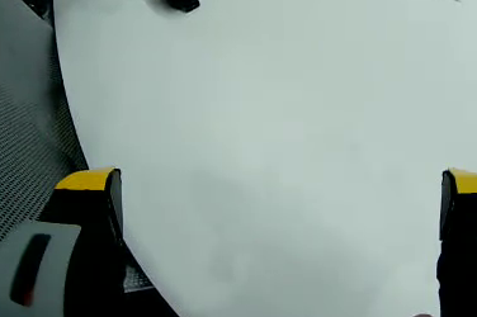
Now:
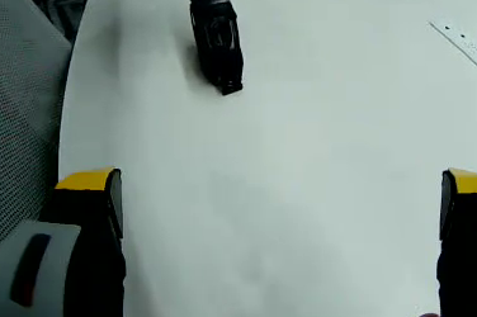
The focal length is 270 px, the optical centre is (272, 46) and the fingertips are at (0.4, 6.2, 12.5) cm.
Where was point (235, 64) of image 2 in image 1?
out of view
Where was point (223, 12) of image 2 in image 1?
out of view
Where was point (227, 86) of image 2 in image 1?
[188, 5]
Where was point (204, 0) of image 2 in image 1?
out of view
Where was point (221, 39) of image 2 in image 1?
out of view
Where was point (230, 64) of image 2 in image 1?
out of view
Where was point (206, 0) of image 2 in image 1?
out of view
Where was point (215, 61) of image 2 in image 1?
out of view
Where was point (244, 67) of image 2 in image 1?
out of view
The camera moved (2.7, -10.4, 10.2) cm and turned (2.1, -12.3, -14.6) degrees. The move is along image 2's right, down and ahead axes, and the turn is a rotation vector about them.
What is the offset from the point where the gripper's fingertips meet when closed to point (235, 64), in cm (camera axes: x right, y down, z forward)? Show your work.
Same point in image 1: out of view, so can't triangulate
Depth by eye ≈ 28.6 cm
Right of the camera = (x − centre x) × depth / focal length = (235 − 272) × 28.6 / 270 = -3.9 cm
Down from the camera = (y − centre y) × depth / focal length = (64 − 46) × 28.6 / 270 = 1.9 cm
Offset = (right, down, depth) − fingertips = (-3.9, 1.9, 28.6) − (0.4, 6.2, 12.5) = (-4.3, -4.3, 16.1) cm
Would closing now pinch that exact spot? no
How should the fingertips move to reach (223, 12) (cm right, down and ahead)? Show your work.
Same point in image 1: out of view, so can't triangulate
Depth by eye ≈ 26.8 cm
Right of the camera = (x − centre x) × depth / focal length = (223 − 272) × 26.8 / 270 = -4.9 cm
Down from the camera = (y − centre y) × depth / focal length = (12 − 46) × 26.8 / 270 = -3.4 cm
Offset = (right, down, depth) − fingertips = (-4.9, -3.4, 26.8) − (0.4, 6.2, 12.5) = (-5.3, -9.6, 14.3) cm
Would closing now pinch that exact spot? no
